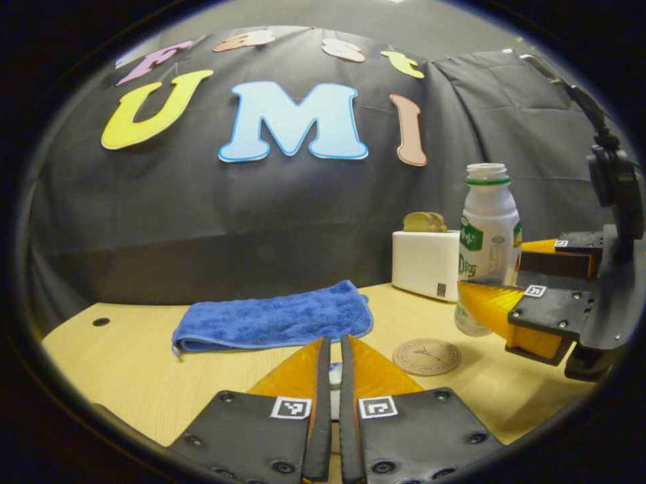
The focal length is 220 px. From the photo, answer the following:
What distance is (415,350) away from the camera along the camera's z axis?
23.6 centimetres

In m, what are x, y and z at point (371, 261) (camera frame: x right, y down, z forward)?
(0.132, 0.059, 0.565)

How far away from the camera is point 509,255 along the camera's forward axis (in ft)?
0.477

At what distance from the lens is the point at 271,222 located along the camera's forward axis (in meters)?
0.494

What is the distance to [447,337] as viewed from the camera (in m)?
0.256

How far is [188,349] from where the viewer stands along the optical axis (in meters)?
0.245

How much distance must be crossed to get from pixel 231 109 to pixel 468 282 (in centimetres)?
68.2

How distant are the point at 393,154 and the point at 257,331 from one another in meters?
0.604

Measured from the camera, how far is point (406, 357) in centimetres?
22.4

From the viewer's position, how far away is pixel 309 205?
1.684 ft

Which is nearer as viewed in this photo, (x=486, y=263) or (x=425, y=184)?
(x=486, y=263)

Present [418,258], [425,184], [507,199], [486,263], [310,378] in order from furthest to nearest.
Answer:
[425,184] → [418,258] → [486,263] → [507,199] → [310,378]

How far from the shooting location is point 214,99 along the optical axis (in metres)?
0.428

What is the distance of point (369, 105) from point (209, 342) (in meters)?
0.780

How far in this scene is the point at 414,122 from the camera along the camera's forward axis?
55.6 centimetres

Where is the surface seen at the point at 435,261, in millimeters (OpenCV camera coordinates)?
(243, 48, 413)

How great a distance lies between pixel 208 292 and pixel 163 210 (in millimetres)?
256

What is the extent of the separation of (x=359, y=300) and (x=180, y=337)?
1.067 feet

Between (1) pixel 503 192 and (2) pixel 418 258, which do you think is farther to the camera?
(2) pixel 418 258

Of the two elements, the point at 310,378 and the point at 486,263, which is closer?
the point at 310,378

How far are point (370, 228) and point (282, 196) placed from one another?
0.247 m

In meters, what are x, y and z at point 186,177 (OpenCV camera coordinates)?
(-0.339, -0.182, 0.428)

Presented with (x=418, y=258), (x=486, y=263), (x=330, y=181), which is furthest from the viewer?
(x=330, y=181)
